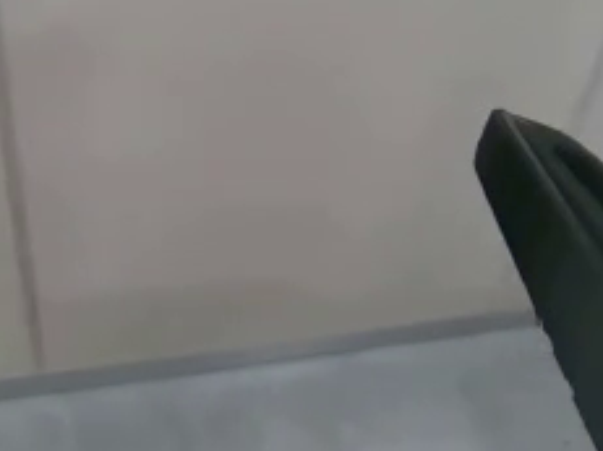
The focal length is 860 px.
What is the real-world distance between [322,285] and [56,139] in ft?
0.928

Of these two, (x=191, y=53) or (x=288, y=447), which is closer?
(x=191, y=53)

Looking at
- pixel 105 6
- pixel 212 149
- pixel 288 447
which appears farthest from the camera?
pixel 288 447

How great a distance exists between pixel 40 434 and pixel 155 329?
0.184m

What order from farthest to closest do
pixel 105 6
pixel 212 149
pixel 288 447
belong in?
pixel 288 447
pixel 212 149
pixel 105 6

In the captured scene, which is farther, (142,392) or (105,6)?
(142,392)

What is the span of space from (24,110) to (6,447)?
402mm

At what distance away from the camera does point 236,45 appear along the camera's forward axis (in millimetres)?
524

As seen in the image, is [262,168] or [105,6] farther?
[262,168]

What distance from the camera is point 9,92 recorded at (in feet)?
1.637

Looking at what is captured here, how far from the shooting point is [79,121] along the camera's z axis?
1.738 feet

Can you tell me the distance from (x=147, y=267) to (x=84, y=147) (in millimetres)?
136

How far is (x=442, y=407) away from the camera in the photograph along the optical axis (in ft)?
2.897

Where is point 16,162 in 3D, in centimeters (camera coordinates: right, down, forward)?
(-18.7, -4.1, 54.1)

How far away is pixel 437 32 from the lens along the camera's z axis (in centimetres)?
56.7

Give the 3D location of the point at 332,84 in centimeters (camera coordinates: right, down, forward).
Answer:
(1.8, -9.2, 57.1)

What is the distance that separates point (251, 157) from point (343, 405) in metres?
0.355

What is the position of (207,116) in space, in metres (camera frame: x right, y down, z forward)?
(-0.063, -0.072, 0.558)

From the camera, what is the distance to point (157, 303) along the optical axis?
68.8 centimetres

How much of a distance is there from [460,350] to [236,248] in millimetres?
352

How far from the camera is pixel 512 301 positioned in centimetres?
83.3

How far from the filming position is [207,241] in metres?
0.651

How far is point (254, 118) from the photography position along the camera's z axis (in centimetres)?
57.2
